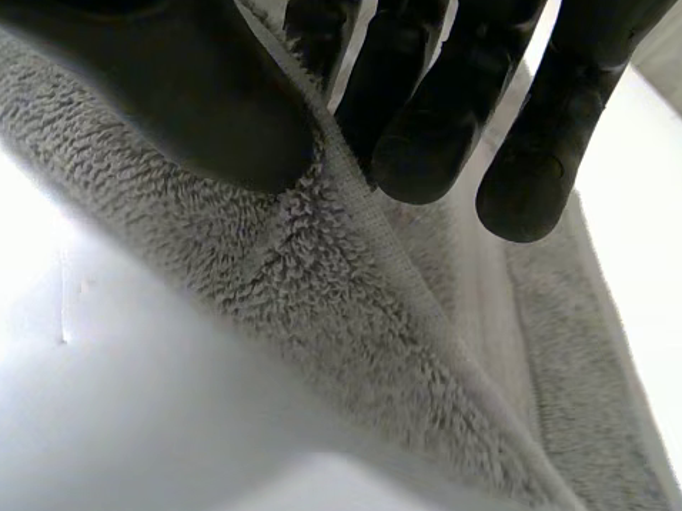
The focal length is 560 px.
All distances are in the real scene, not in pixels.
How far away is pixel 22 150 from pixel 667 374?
11.34 inches

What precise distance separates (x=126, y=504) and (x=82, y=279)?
0.059 m

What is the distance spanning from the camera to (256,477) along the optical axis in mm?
143

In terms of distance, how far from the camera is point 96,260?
15.5cm

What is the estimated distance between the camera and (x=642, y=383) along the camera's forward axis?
0.260m

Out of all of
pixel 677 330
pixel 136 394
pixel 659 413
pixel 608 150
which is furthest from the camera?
pixel 608 150

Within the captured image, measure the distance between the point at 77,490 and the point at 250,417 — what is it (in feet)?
0.147

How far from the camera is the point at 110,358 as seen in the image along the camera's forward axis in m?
0.142

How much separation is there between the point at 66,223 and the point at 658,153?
469mm

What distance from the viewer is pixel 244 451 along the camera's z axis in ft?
0.477

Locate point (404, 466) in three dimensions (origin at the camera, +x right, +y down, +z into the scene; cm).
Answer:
(1.9, 6.2, 16.7)

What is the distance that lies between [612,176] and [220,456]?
34.6 centimetres

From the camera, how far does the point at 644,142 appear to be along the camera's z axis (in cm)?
46.8

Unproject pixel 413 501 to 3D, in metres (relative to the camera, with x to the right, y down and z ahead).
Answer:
(0.021, 0.070, 0.162)

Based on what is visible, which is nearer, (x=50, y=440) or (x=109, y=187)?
(x=50, y=440)

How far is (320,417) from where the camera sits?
0.532 feet

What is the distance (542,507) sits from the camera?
0.179 meters

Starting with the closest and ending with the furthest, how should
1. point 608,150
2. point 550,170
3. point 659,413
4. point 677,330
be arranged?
point 550,170
point 659,413
point 677,330
point 608,150

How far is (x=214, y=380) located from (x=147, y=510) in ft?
0.119

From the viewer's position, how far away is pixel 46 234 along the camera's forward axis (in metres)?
0.152

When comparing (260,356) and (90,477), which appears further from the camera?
(260,356)

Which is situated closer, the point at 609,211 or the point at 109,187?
the point at 109,187

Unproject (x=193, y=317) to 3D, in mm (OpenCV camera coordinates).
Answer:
(-42, 17, 160)
